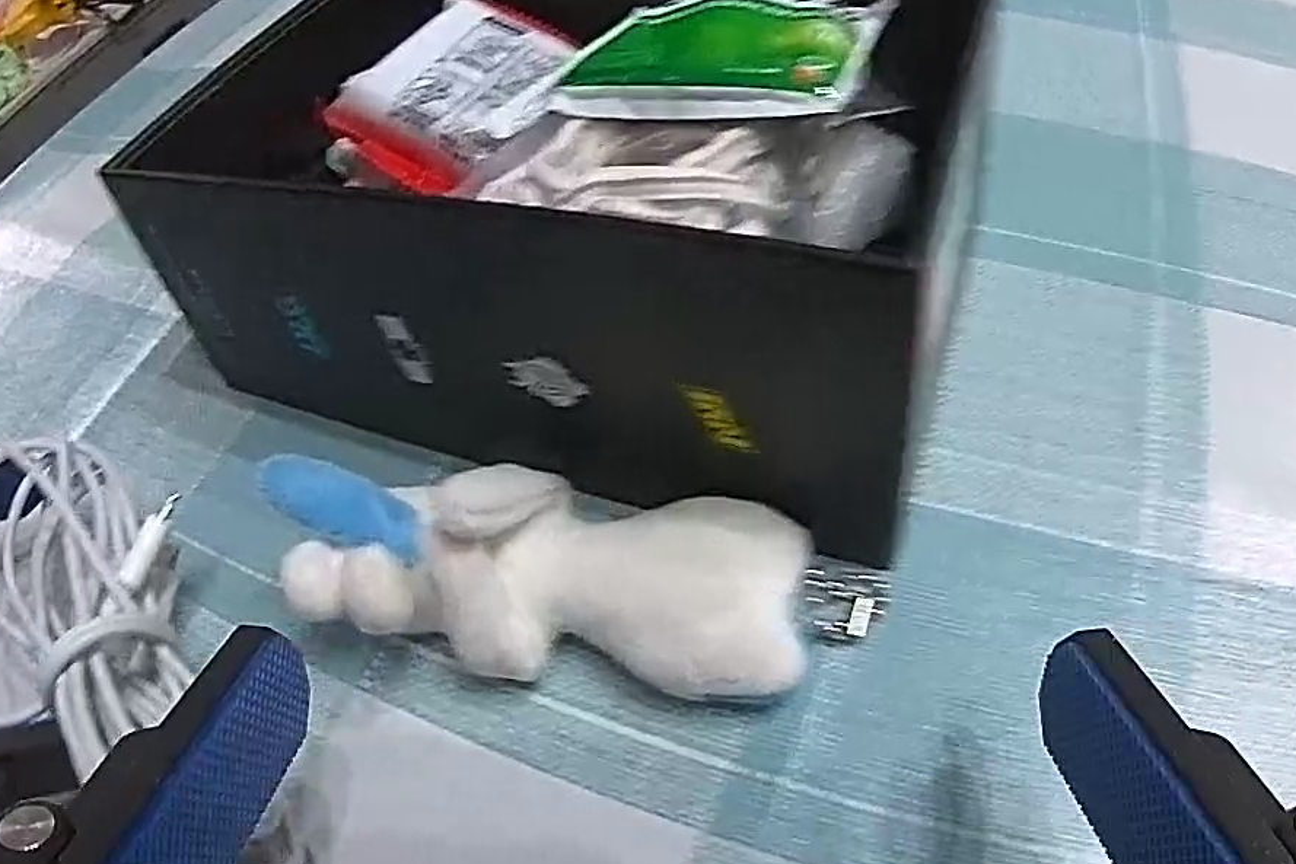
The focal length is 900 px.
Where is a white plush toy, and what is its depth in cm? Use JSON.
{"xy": [685, 593], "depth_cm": 13.9}
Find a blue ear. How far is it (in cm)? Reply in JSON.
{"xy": [321, 496], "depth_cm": 14.7}
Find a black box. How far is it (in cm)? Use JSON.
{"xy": [652, 363], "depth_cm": 14.1}
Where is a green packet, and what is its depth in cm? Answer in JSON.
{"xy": [734, 48], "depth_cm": 16.8}
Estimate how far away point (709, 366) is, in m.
0.14
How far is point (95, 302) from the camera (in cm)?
25.9
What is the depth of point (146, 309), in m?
0.25
